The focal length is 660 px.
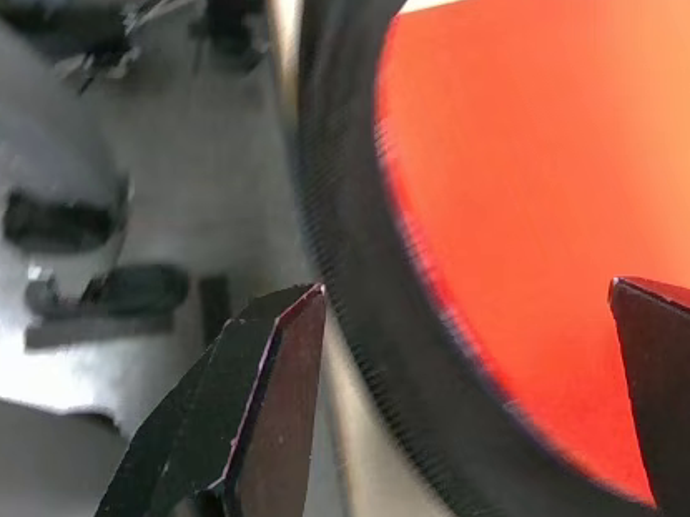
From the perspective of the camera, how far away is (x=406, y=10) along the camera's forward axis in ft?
0.638

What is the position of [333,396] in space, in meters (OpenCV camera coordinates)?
(-0.003, 0.035, 0.168)

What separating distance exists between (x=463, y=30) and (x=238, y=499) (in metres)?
0.164

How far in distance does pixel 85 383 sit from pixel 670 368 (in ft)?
2.885

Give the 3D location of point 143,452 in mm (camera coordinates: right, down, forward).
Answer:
(-20, 19, 68)

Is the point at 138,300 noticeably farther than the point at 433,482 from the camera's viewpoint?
Yes

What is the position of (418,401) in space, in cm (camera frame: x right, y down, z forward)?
(1.8, 3.5, 16.3)

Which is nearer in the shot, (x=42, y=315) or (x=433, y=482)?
(x=433, y=482)

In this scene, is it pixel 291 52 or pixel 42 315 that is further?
pixel 42 315

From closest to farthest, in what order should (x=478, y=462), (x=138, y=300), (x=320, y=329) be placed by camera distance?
(x=320, y=329) → (x=478, y=462) → (x=138, y=300)

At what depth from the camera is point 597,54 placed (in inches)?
7.65

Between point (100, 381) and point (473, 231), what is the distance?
0.791 metres

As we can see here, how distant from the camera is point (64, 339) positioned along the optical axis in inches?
34.80

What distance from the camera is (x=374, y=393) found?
165 mm

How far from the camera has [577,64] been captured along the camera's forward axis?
0.630ft

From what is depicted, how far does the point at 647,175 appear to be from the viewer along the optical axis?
17.9cm

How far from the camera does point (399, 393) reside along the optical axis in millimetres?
163

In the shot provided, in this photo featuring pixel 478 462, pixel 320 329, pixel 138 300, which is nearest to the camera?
pixel 320 329

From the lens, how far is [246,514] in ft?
0.221

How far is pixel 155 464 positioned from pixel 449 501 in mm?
111

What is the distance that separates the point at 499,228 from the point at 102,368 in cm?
79.4

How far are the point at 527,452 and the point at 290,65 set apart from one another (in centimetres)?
12.7

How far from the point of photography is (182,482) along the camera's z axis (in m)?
0.064
